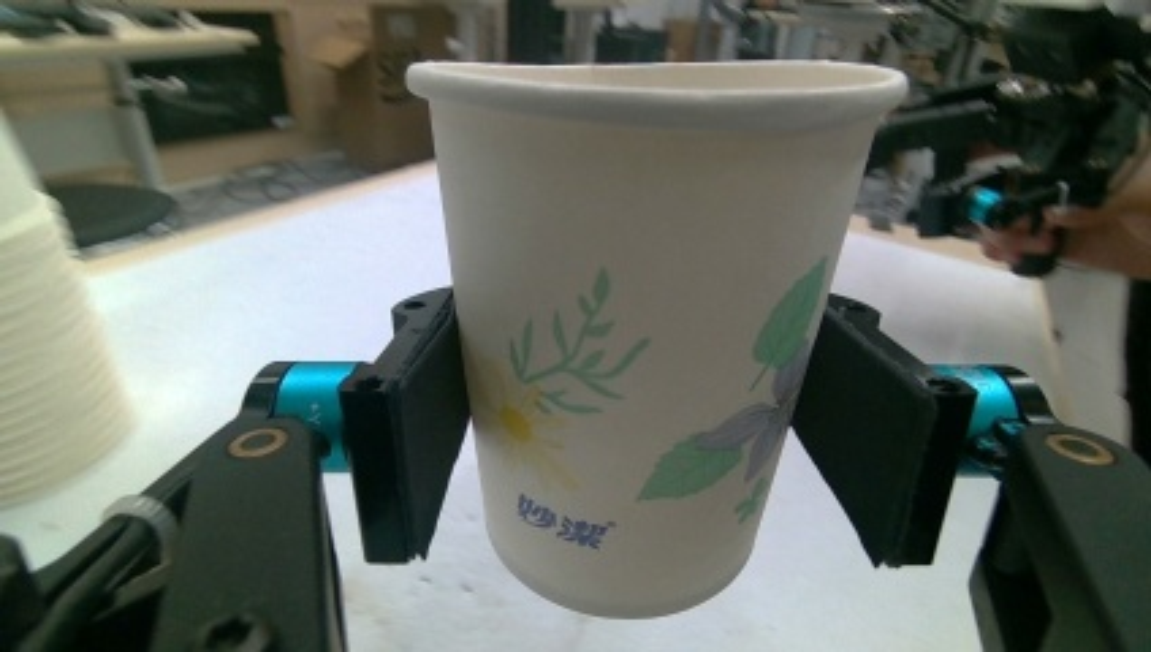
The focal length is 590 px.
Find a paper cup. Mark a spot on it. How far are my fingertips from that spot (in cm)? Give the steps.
Where the fingertips would meet: pixel (625, 364), depth ≈ 11.4 cm
Paper cup: pixel (650, 183), depth ≈ 6.1 cm
Ahead = object depth - fingertip depth = 6.1 - 11.4 = -5.3 cm
Right of the fingertips ≈ -0.2 cm
Down from the fingertips ≈ -2.2 cm
Distance = √(ahead² + right² + down²) = √((-5.3)² + (-0.2)² + (-2.2)²) = 5.7 cm
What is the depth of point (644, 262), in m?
0.065
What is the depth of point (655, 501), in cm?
8.0
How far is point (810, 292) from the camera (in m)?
0.074
